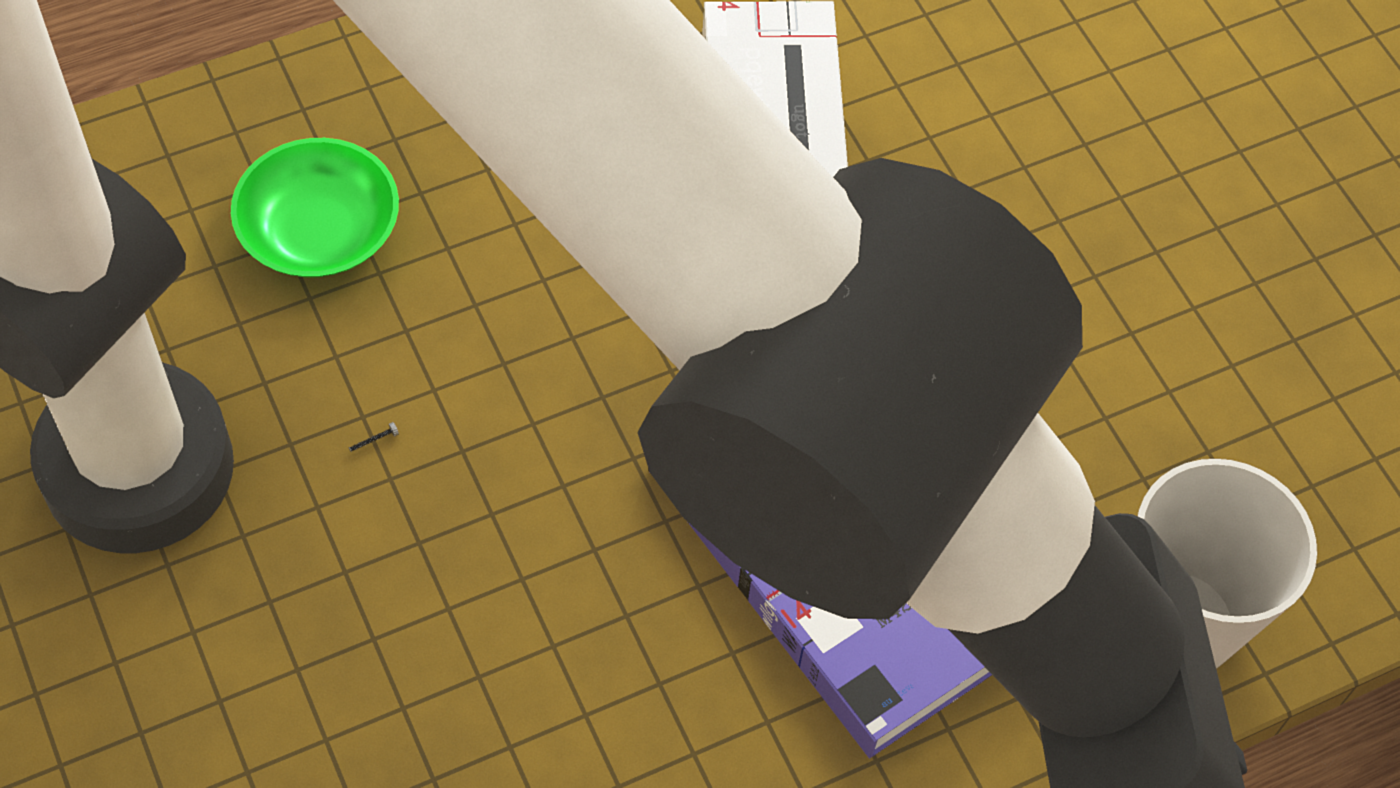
What's the camera's distance to the bolt near <377, 436>?

~1122mm.

Does the bowl near <314, 207> appear closer to the camera than the spot at <644, 238> in this picture?

Nope.

Is the separation between the cup near <1234, 544> and the camera under 2000mm?

Yep.

Order the spot at <1246, 269> and the spot at <1025, 540> by distance to the camera: which is closest?

The spot at <1025, 540>.

Ranking the spot at <786, 561> and the spot at <338, 258> by distance from the camera, which comes out farther?

The spot at <338, 258>.

Tell me the distance from the viewpoint to the spot at <1201, 489>.

~1043mm.

depth from camera for the spot at <1263, 278>

~1196mm.

